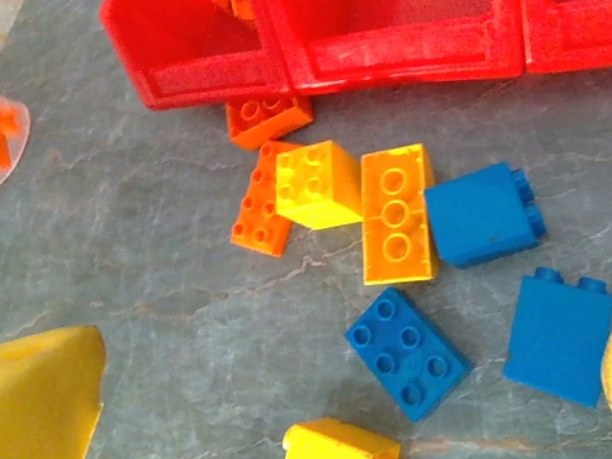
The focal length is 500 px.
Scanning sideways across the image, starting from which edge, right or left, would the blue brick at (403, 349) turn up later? left
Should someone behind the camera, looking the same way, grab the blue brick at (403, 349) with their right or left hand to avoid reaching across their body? right
